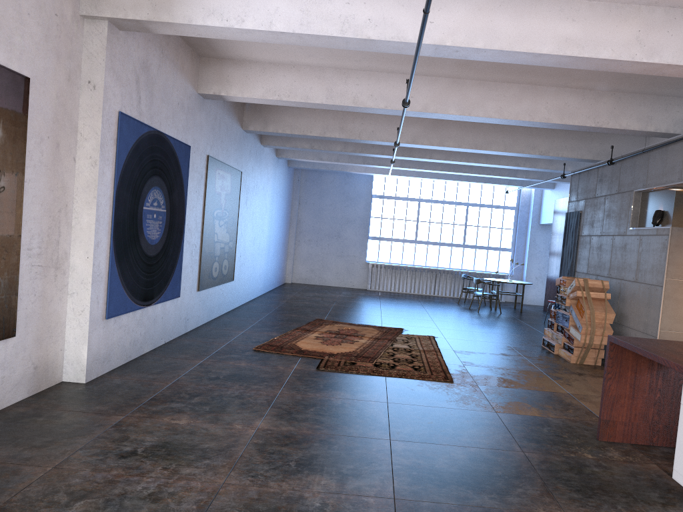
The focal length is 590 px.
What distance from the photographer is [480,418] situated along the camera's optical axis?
5.72m

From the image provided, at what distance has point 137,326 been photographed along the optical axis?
6.92 meters

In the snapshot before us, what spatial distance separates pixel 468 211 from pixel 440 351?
1023 centimetres

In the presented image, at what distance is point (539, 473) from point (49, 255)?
456cm

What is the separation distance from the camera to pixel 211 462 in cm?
411

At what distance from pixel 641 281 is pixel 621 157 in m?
2.32

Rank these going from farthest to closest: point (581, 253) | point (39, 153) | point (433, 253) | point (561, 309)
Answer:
point (433, 253), point (581, 253), point (561, 309), point (39, 153)

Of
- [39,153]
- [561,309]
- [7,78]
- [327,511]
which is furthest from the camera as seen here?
[561,309]

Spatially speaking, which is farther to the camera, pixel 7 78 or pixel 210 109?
pixel 210 109

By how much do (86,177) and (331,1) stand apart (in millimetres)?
2843

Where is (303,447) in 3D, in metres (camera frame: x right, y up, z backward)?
(-0.49, -1.37, -4.54)

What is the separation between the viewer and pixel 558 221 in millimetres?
16105

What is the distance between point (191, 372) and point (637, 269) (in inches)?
254

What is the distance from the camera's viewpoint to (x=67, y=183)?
5503mm

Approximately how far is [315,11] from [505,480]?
14.2 ft

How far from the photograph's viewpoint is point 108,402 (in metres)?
5.22

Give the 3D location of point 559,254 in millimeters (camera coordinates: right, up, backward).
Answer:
(5148, 390, -15786)

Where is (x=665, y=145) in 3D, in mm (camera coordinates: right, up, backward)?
(4075, 1683, -8061)

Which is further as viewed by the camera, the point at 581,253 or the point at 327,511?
the point at 581,253

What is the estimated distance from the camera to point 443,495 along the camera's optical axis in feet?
12.8

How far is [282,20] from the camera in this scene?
543 centimetres

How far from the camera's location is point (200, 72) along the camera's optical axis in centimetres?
832

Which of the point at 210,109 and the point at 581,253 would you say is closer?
the point at 210,109
